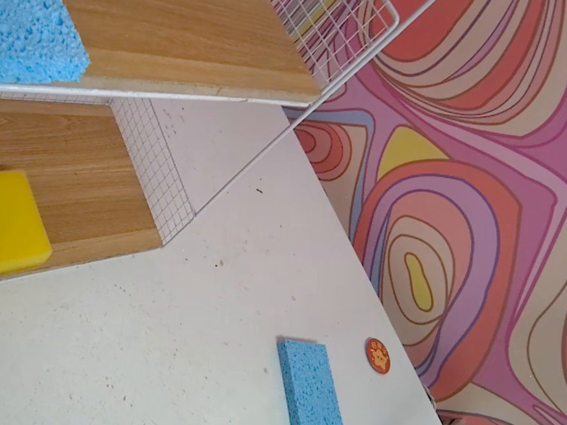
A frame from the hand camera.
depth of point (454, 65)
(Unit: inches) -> 30.3 inches
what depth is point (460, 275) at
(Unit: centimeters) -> 78.7 centimeters
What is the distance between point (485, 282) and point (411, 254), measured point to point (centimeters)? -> 11.1 centimeters
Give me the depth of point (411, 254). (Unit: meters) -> 0.827 meters
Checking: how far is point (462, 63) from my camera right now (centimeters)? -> 76.3 centimeters
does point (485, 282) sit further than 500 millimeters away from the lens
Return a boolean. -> True
